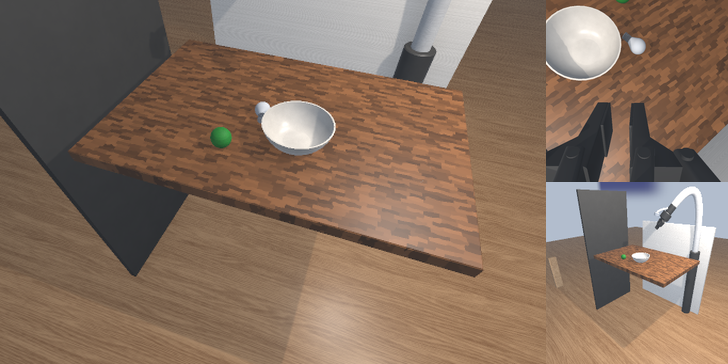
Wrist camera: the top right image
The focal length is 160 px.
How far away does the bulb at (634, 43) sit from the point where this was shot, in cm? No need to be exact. That's 32 centimetres.
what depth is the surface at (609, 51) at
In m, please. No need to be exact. About 0.33 metres.
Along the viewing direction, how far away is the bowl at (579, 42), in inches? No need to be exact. 13 inches from the camera.
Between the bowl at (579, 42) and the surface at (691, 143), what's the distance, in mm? roughly 330 millimetres
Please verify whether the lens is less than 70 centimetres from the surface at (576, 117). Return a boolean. True
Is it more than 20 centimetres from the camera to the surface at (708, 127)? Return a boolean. True
